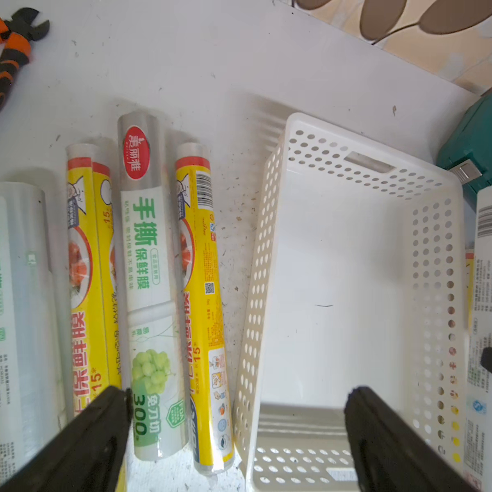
What forward advance puts the fingertips level with the basket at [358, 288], in meters? Answer in JSON.
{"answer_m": 0.245}
quick check: the basket left or right of the tool tip
Answer in JSON.
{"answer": "right"}
